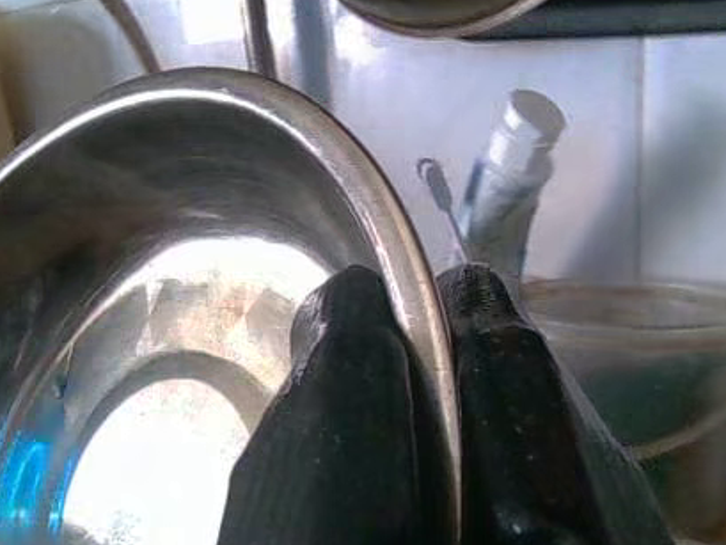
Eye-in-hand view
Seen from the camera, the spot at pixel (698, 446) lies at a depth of 28.0 cm.
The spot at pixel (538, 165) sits 31.2 cm from the camera.
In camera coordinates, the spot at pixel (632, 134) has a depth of 35.8 cm.
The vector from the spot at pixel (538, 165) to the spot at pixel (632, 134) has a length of 7.7 cm.
